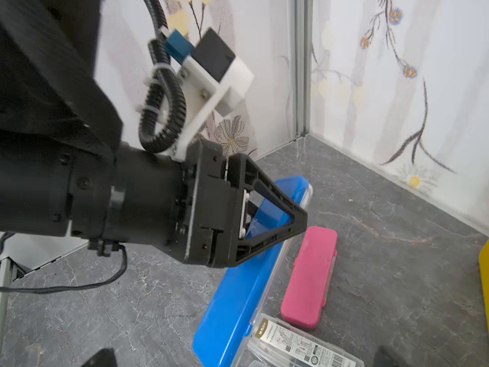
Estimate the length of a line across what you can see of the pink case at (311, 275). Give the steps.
True span ≈ 5.3 cm
Edge pixels: (293, 270), (329, 281)
Span in the image = √((329 - 293)² + (281 - 270)²) = 38 px
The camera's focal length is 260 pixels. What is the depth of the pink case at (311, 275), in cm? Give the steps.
Distance = focal length · true span / span in the image = 260 · 5.3 / 38 = 36.3 cm
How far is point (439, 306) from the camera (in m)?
0.345
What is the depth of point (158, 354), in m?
0.362
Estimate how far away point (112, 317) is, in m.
0.414
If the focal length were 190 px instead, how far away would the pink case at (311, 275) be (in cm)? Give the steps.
Distance = focal length · true span / span in the image = 190 · 5.3 / 38 = 26.5 cm
